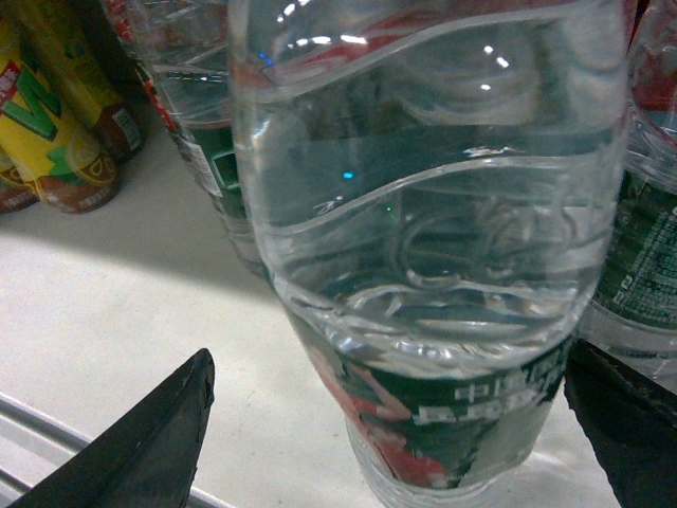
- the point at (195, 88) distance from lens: 18 cm
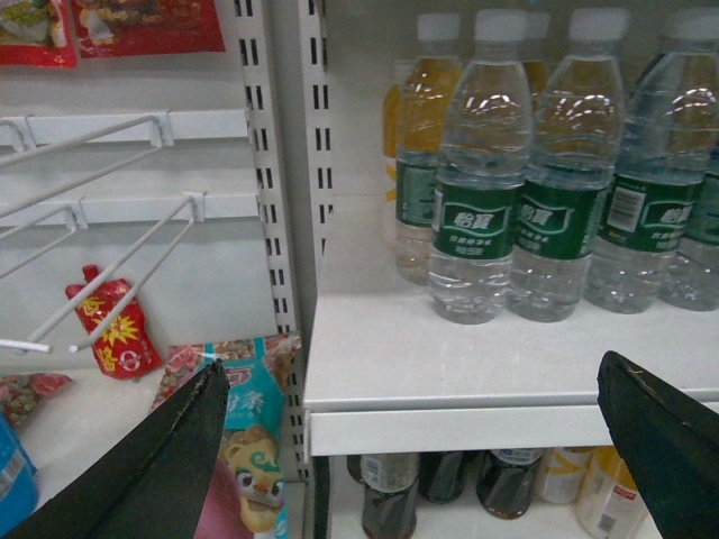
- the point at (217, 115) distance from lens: 50 cm
